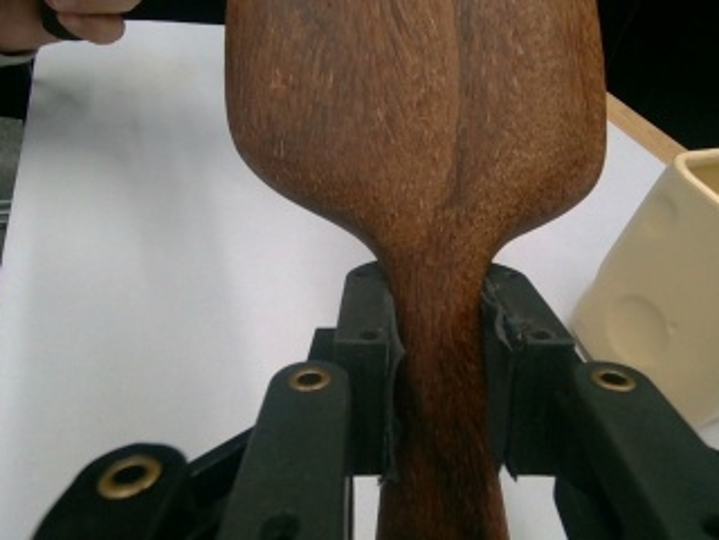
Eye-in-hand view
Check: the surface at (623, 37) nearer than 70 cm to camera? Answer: No.
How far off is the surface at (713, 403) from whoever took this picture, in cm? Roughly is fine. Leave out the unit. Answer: 20
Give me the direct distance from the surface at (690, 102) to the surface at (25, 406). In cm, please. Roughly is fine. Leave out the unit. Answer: 158
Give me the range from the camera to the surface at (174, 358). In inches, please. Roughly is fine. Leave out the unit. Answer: 9
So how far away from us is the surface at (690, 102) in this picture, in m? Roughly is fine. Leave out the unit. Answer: 1.27
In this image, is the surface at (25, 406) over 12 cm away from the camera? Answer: Yes.
